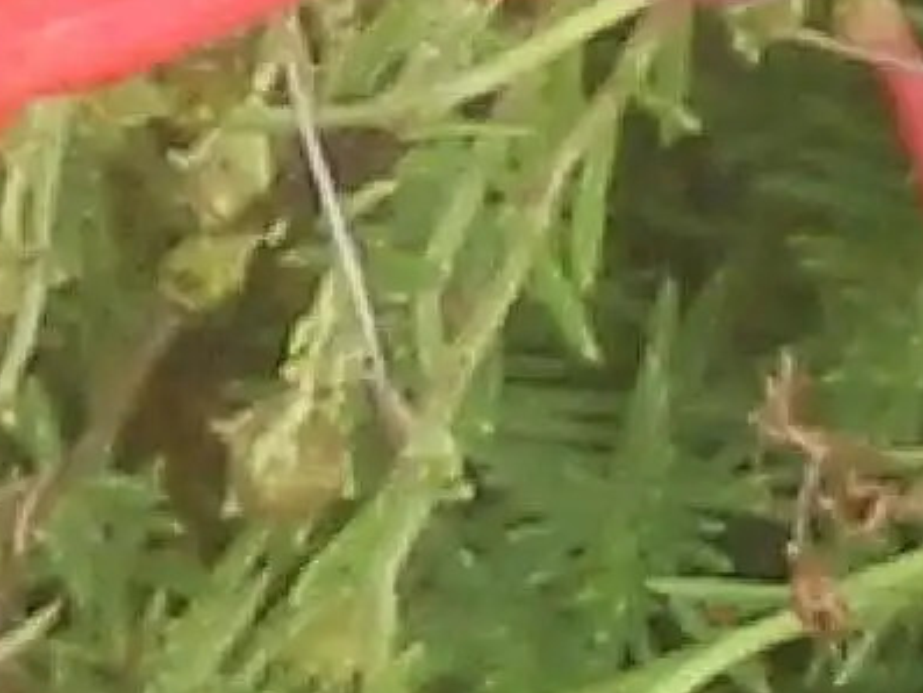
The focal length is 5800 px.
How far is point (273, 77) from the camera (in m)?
0.212
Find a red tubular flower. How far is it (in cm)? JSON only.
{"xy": [112, 36], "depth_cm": 19.2}
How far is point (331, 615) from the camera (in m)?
0.218
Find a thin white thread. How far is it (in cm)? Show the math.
Pixel: (342, 238)
Endpoints: (291, 29), (398, 438)
Size in the image = sqrt((398 - 291)**2 + (438 - 29)**2) = 423 px
Actual size ~ 1.5 cm
Depth = focal length * actual size / size in the image = 5800 * 1.5 / 423 = 20.6 cm
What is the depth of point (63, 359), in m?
0.261
